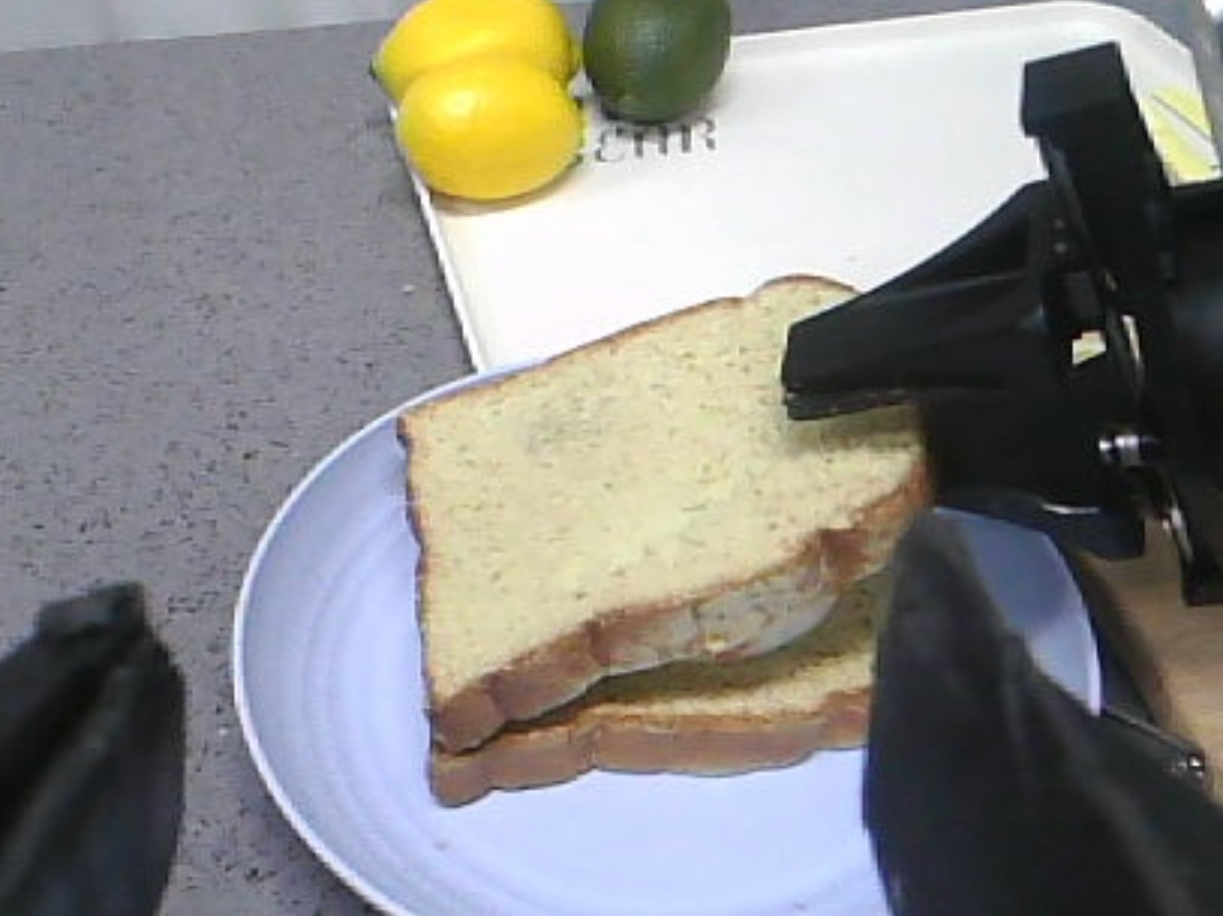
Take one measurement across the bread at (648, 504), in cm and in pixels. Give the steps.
Actual size ≈ 13.0 cm
Edge pixels: (417, 583), (912, 414)
Size in pixels = √((912 - 417)² + (583 - 414)²) = 523 px
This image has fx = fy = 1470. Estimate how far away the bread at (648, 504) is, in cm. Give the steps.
Distance = focal length × actual size / size in pixels = 1470 × 13.0 / 523 = 36.5 cm
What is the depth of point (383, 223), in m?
0.606
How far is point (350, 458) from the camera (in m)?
0.439
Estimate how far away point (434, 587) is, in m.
0.368
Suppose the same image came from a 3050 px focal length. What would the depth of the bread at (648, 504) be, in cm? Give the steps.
Distance = focal length × actual size / size in pixels = 3050 × 13.0 / 523 = 75.8 cm
